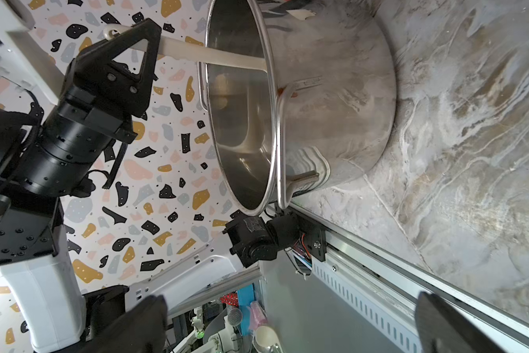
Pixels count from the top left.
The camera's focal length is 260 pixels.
in-plane offset from the gripper's centerline to the large shiny steel pot at 303,119: 0.7 centimeters right and 0.7 centimeters up
remaining gripper advance to the large shiny steel pot at 303,119: 17.1 centimeters
